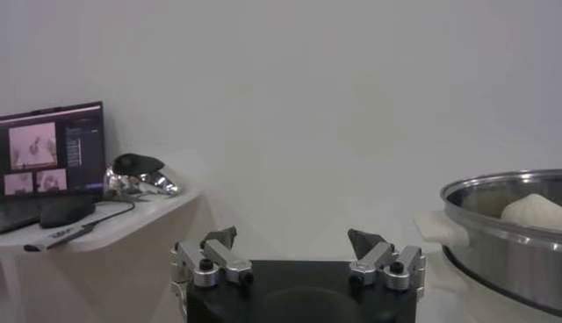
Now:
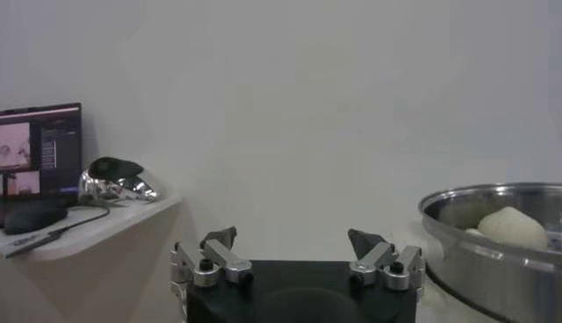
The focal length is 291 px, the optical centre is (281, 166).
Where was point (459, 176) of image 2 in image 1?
[480, 165]
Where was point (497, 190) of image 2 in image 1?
[522, 177]
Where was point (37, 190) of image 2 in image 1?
[64, 187]
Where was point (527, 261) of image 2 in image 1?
[556, 245]
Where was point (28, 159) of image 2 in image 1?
[55, 157]
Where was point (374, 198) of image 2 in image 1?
[392, 189]
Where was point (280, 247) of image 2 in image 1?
[299, 239]
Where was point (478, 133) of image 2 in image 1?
[499, 120]
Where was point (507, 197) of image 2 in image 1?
[532, 184]
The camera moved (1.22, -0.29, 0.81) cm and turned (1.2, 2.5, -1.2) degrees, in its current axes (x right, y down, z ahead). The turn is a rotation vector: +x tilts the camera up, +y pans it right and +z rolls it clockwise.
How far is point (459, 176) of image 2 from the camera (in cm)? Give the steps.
In image 1: (480, 165)
Lens distortion: small
Without the rotation = (480, 165) rotated by (-1.2, -2.5, 1.2) degrees = (462, 175)
Disparity in x = 462 − 459 = 3 px, too small to triangulate
Depth ≈ 64.6 cm
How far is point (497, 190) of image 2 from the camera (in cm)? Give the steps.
In image 1: (522, 177)
Lens distortion: small
Without the rotation = (522, 177) rotated by (-1.2, -2.5, 1.2) degrees = (501, 187)
Disparity in x = 501 − 497 = 4 px, too small to triangulate
Depth ≈ 43.9 cm
